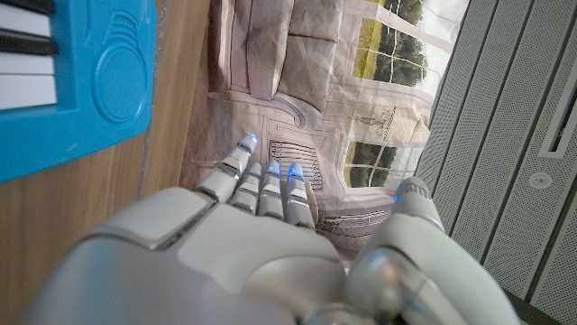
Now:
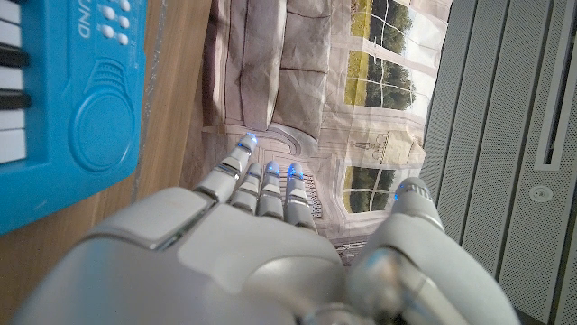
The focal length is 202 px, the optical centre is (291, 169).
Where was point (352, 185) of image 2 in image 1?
[354, 160]
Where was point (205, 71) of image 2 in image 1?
[210, 33]
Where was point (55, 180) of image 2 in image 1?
[82, 126]
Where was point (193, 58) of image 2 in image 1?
[199, 17]
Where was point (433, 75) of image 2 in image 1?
[448, 50]
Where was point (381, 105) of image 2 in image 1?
[390, 79]
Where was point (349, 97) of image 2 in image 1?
[358, 69]
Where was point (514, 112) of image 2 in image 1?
[528, 95]
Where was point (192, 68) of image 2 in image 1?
[198, 28]
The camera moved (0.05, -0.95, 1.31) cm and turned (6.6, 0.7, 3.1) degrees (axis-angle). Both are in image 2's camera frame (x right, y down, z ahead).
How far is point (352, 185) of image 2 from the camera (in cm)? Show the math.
Same point in image 1: (354, 160)
Lens distortion: small
Corrected for the turn = (354, 160) rotated by (-6.6, -0.7, -3.1) degrees = (351, 180)
Parallax in y = 180 - 185 = -5 px, too small to triangulate
Depth by eye ≈ 72.3 cm
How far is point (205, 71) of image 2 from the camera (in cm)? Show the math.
Same point in image 1: (210, 33)
Lens distortion: small, but non-square pixels can throw off triangulation
Depth by eye ≈ 55.0 cm
